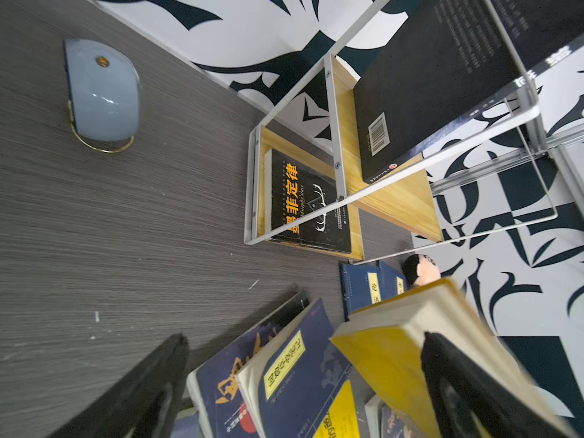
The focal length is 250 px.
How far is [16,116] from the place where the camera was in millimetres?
257

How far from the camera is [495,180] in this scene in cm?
77.8

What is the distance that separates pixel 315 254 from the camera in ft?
1.65

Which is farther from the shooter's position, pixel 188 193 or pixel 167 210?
pixel 188 193

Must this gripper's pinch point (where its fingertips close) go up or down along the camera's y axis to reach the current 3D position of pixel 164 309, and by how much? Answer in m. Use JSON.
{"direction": "down", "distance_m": 0.051}

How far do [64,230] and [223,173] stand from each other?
205 millimetres

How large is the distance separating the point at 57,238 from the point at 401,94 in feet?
1.23

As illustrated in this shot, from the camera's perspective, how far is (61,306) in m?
0.24

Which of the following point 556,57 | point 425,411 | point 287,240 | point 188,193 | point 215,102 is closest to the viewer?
point 556,57

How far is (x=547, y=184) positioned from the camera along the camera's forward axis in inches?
26.82

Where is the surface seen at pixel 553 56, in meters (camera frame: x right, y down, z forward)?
(0.167, -0.097, 0.143)

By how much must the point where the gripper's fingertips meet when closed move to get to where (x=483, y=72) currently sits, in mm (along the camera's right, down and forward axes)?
(144, -153, 81)

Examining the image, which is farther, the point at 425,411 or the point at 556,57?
the point at 425,411

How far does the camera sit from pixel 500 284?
2.364ft

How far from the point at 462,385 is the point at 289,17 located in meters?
0.48

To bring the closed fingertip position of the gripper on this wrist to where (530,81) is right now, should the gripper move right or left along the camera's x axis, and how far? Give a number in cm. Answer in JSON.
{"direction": "right", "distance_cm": 15.4}

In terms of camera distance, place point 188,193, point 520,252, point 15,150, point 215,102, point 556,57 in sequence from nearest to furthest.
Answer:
1. point 556,57
2. point 15,150
3. point 188,193
4. point 215,102
5. point 520,252

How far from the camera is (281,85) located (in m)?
0.50

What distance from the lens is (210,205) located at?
374mm

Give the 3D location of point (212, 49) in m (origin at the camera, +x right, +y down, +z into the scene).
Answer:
(-0.141, -0.282, 0.432)

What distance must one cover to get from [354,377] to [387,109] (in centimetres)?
45.8

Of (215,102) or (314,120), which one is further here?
(314,120)

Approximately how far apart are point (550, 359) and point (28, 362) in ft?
3.31

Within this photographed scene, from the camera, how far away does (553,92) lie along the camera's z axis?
1.750 feet

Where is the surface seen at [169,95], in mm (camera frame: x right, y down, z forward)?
(-186, -178, 378)

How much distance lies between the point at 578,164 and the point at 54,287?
1.11m

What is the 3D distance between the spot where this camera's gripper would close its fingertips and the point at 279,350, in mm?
266
